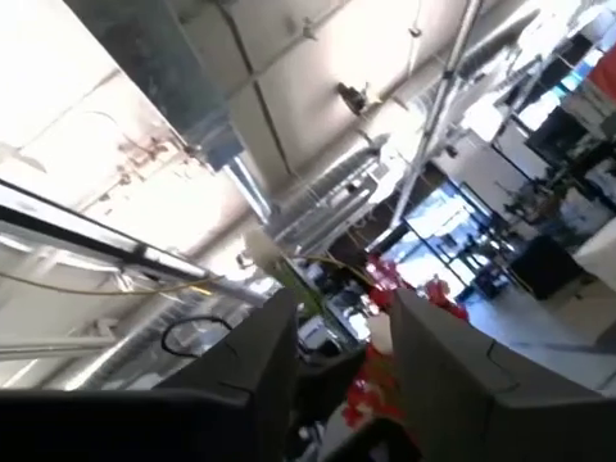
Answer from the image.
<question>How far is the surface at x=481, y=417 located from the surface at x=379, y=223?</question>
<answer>5.793 metres</answer>
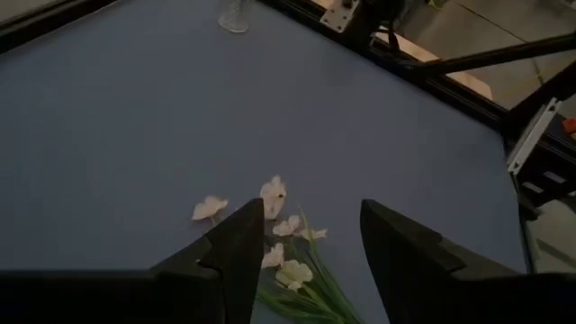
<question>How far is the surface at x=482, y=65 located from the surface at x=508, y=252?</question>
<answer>0.332 metres</answer>
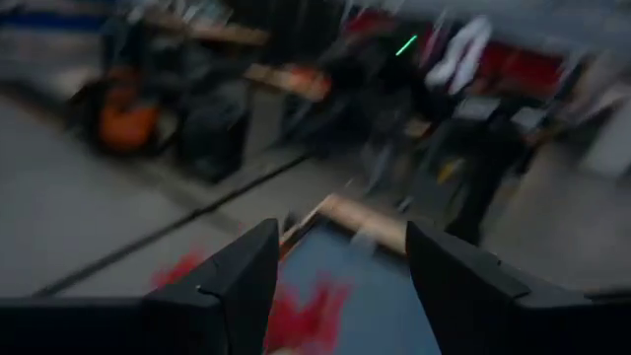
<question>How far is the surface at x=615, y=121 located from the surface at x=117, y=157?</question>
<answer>6.309 metres</answer>
